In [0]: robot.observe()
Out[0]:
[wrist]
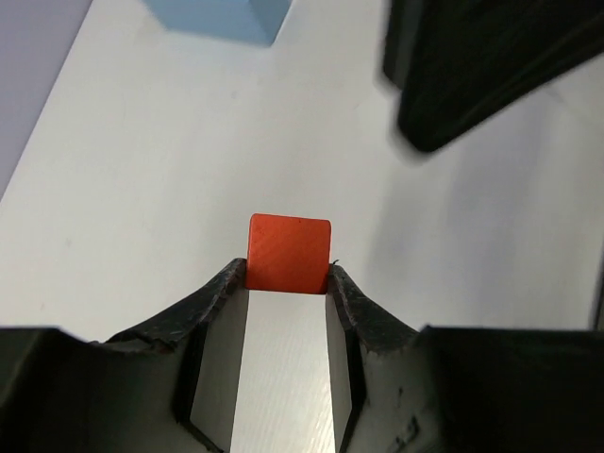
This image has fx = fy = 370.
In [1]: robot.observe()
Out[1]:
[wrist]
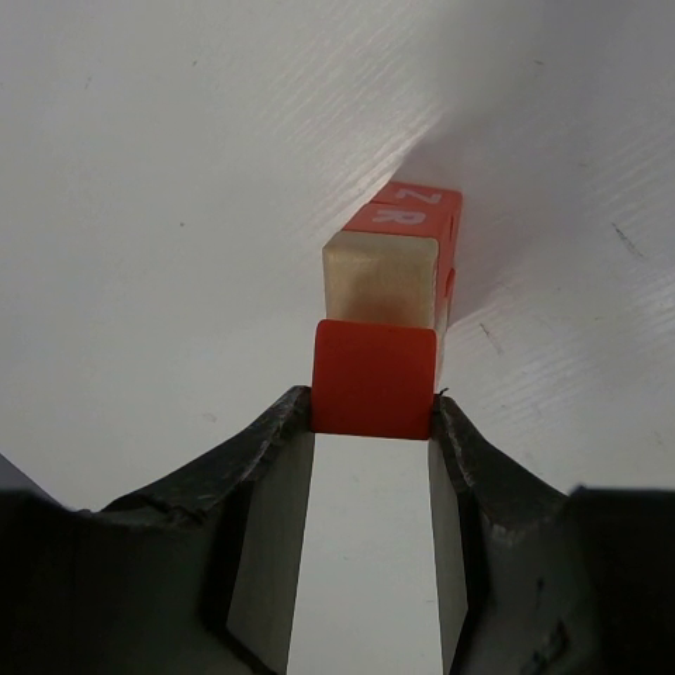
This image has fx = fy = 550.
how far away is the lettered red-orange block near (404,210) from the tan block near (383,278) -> 40 millimetres
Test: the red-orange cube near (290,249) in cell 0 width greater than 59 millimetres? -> no
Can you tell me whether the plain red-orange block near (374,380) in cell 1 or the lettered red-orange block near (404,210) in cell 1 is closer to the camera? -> the plain red-orange block
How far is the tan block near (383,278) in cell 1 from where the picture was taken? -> 144 millimetres
